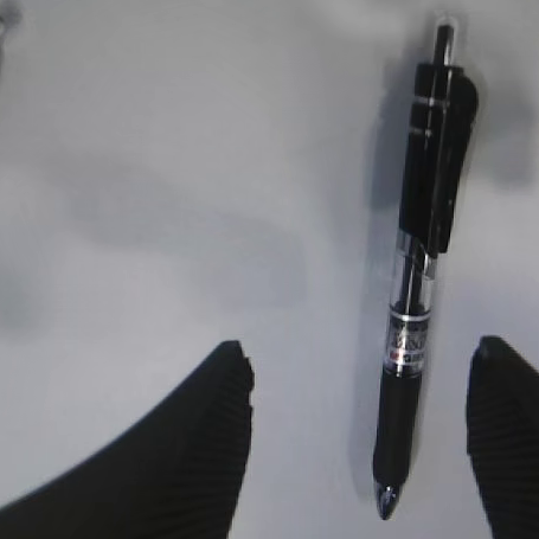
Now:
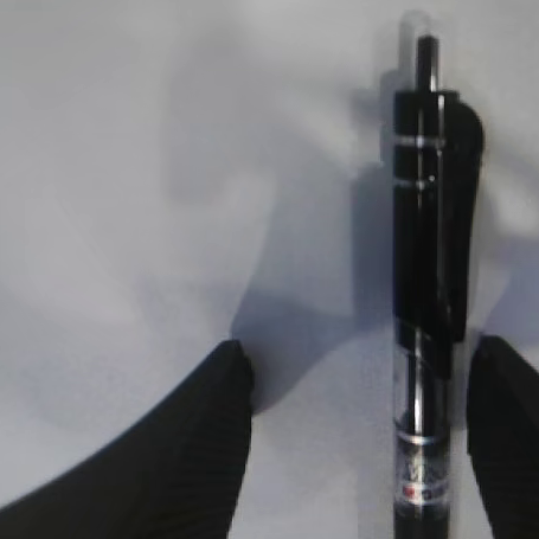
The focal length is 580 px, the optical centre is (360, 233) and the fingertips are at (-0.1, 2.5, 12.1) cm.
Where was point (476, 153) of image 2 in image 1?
[471, 113]
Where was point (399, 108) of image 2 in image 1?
[419, 75]
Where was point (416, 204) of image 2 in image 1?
[423, 146]
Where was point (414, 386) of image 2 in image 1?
[407, 280]
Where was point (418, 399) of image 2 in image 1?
[409, 289]
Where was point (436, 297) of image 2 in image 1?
[430, 215]
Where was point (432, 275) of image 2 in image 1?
[429, 198]
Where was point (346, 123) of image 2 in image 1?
[378, 82]
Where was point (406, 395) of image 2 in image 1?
[401, 286]
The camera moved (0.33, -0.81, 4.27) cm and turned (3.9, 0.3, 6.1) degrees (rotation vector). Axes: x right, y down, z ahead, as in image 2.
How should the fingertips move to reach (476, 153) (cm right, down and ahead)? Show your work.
In image 1: (471, 113)
Lens distortion: small
Corrected for the turn = (471, 113) rotated by (-3.9, -0.3, -6.1) degrees = (455, 143)
Parallax in x = 455 - 476 = -21 px
Pixels from centre = 455 - 360 = 95 px
Depth = (focal length * move right - pixels from centre * move ahead) / parallax = (580 * 0.33 - 95 * 4.27) / (-21) = (191.4 - 405.65) / (-21) = -214.25 / (-21) = 10.2 cm
Right of the camera = (x - centre x) * depth / focal length = (476 - 360) * 10.2 / 580 = 2.0 cm
Down from the camera = (y - centre y) * depth / focal length = (153 - 233) * 10.2 / 580 = -1.4 cm
From the fingertips = (right, down, depth) - fingertips = (2.0, -1.4, 10.2) - (-0.1, 2.5, 12.1) = (2.1, -3.9, -1.9) cm
Is that point where the fingertips would close? no
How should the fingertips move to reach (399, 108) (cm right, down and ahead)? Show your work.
In image 1: (419, 75)
Lens distortion: small
Corrected for the turn = (419, 75) rotated by (-3.9, -0.3, -6.1) degrees = (400, 112)
Parallax in y = 112 - 108 = 4 px, too small to triangulate
Depth ≈ 10.2 cm
Right of the camera = (x - centre x) * depth / focal length = (399 - 360) * 10.2 / 580 = 0.7 cm
Down from the camera = (y - centre y) * depth / focal length = (108 - 233) * 10.2 / 580 = -2.2 cm
From the fingertips = (right, down, depth) - fingertips = (0.7, -2.2, 10.2) - (-0.1, 2.5, 12.1) = (0.8, -4.7, -1.9) cm
Is that point where the fingertips would close? no
